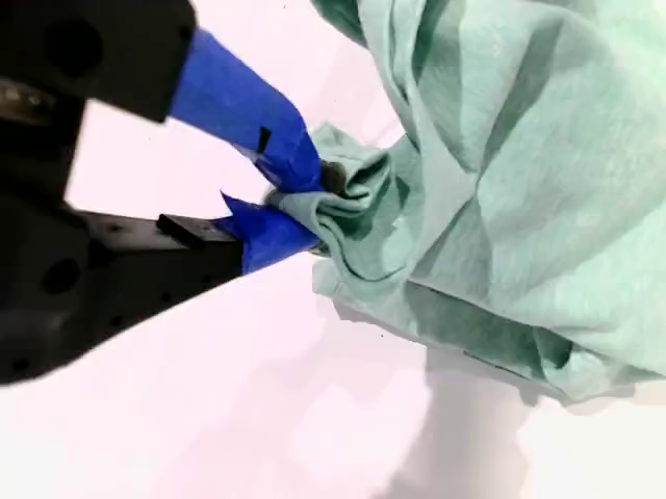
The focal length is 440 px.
**What's the camera's distance to pixel <344, 352>?**
I'd estimate 192mm.

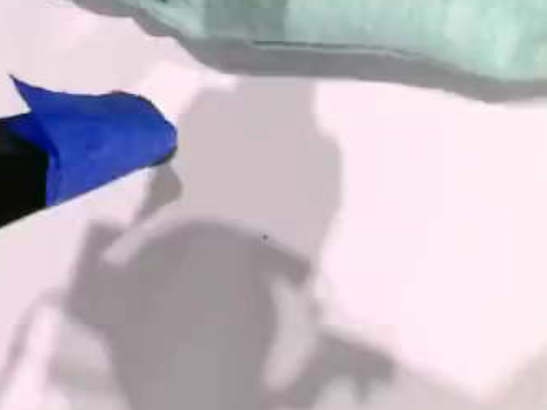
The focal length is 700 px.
**What's the camera's distance to pixel <386, 195>?**
I'd estimate 119mm.

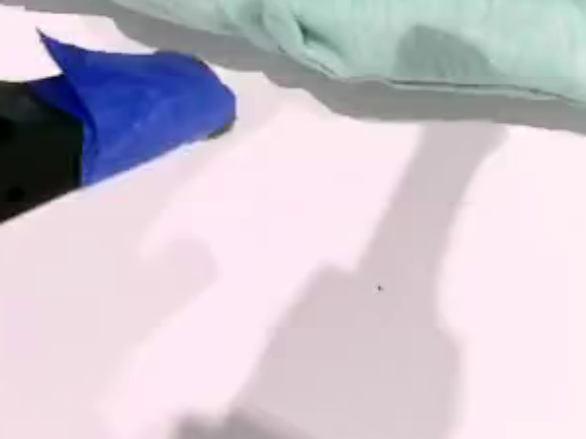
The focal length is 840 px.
**What's the camera's distance to pixel <326, 351>?**
I'd estimate 158mm.

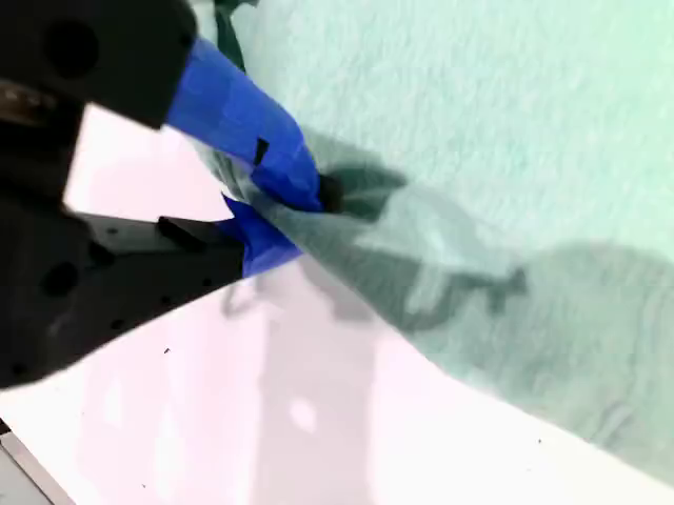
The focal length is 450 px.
**What's the camera's distance to pixel <298, 322>?**
I'd estimate 148mm.

